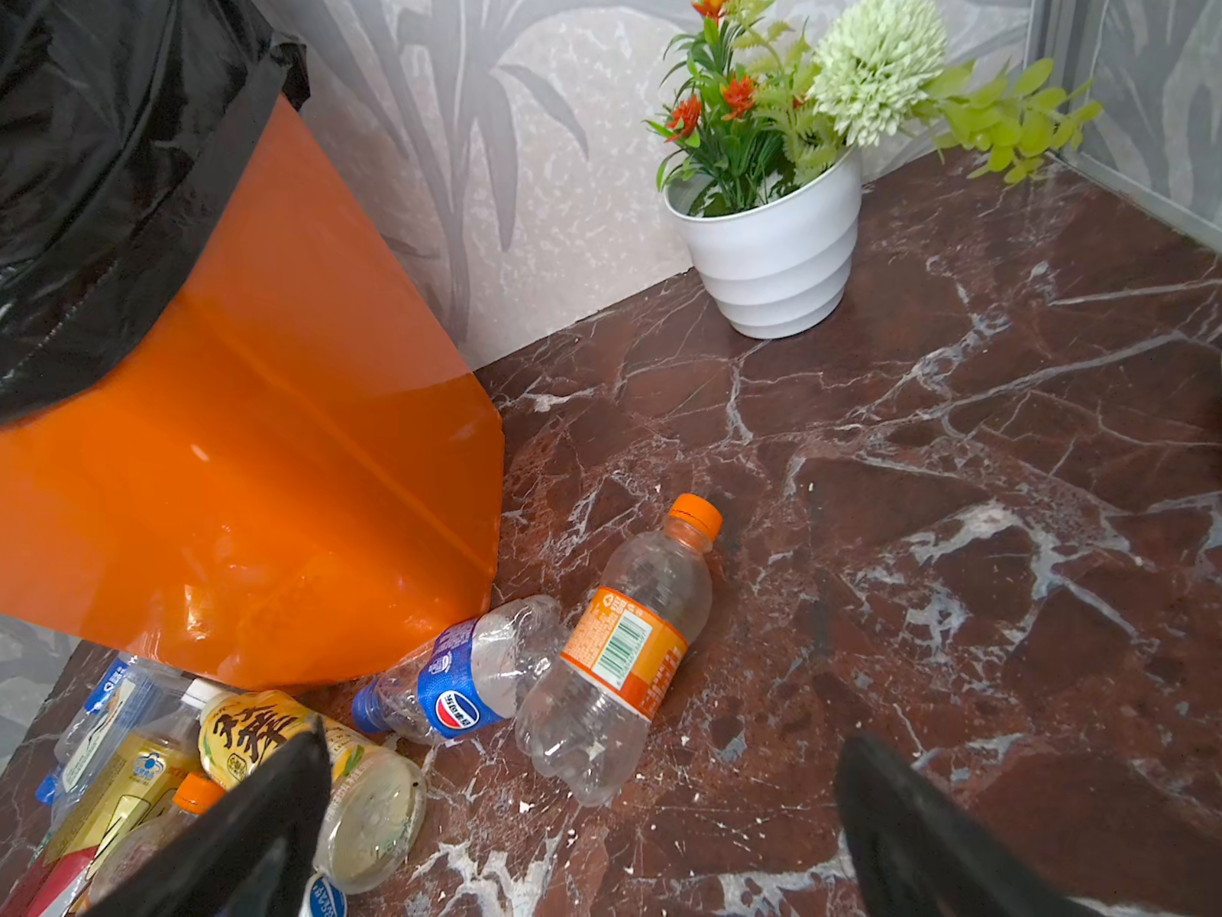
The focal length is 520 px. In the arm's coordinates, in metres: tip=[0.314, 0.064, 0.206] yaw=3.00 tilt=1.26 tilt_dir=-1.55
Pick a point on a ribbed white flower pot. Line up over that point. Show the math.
Ribbed white flower pot: at (774, 256)
Where the gripper would land: (775, 884)
Offset right in the picture ≈ 0.097 m
Offset up in the picture ≈ 0.295 m
Picture right, in the arm's axes = (cos(yaw), sin(yaw)) = (cos(3.00), sin(3.00)) = (-0.990, 0.141)
Picture up, in the arm's axes = (-sin(yaw), cos(yaw)) = (-0.141, -0.990)
Move = offset right * picture right + offset up * picture up = 0.097 * (-0.990, 0.141) + 0.295 * (-0.141, -0.990) = (-0.138, -0.278) m
New position = tip + move = (0.314, 0.064) + (-0.138, -0.278) = (0.176, -0.214) m
Length of the move = sqrt((-0.138)^2 + (-0.278)^2) = 0.310 m
Already lined up (within 0.02 m)? 0.310 >= 0.02, so no
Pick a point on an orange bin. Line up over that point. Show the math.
Orange bin: at (240, 517)
Where the gripper would land: (775, 884)
Offset right in the picture ≈ -0.185 m
Offset up in the picture ≈ 0.126 m
Picture right, in the arm's axes = (cos(yaw), sin(yaw)) = (cos(3.00), sin(3.00)) = (-0.990, 0.141)
Picture up, in the arm's axes = (-sin(yaw), cos(yaw)) = (-0.141, -0.990)
Move = offset right * picture right + offset up * picture up = -0.185 * (-0.990, 0.141) + 0.126 * (-0.141, -0.990) = (0.165, -0.151) m
New position = tip + move = (0.314, 0.064) + (0.165, -0.151) = (0.479, -0.087) m
Length of the move = sqrt(0.165^2 + (-0.151)^2) = 0.224 m
Already lined up (within 0.02 m)? 0.224 >= 0.02, so no
